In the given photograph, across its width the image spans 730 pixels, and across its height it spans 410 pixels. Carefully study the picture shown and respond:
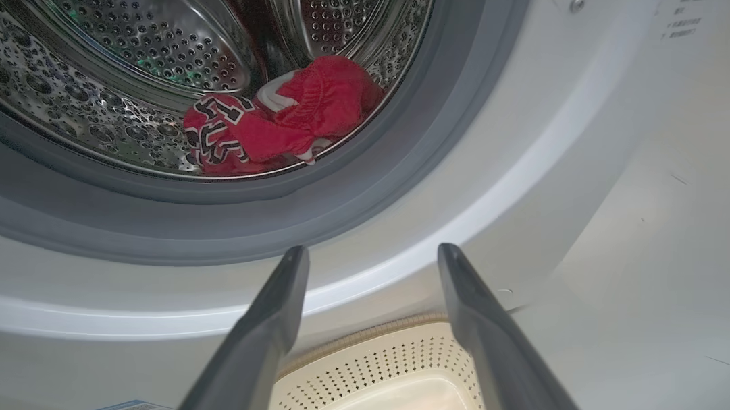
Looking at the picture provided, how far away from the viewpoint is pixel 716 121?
28.61 inches

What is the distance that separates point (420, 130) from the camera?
8.08 inches

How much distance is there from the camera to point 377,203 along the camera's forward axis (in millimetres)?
233

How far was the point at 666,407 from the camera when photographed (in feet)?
1.31

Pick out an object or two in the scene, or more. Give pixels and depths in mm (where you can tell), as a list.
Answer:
- steel drum [139,26]
- clothes [280,124]: 257 mm

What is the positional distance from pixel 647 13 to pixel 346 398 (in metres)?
0.47

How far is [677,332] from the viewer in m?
0.45

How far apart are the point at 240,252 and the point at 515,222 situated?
0.726ft

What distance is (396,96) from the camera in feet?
0.75

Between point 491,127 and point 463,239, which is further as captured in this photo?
point 463,239

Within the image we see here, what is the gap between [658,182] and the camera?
634 mm

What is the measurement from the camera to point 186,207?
235mm

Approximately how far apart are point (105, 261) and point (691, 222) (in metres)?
0.83

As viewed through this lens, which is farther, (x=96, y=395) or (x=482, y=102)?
(x=96, y=395)

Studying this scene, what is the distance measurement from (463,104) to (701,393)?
52.6cm

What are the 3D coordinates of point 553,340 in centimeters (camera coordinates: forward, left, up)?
(46.2, -26.2, -19.1)

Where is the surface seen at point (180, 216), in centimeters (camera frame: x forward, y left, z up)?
(22.8, 12.8, -0.8)

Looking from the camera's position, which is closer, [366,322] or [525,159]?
[525,159]
